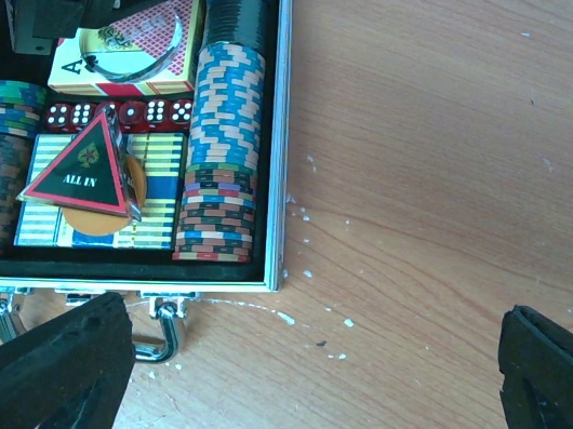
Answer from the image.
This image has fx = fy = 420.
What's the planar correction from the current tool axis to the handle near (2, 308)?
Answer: 16.9 cm to the left / 9.4 cm down.
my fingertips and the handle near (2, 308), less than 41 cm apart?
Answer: Yes.
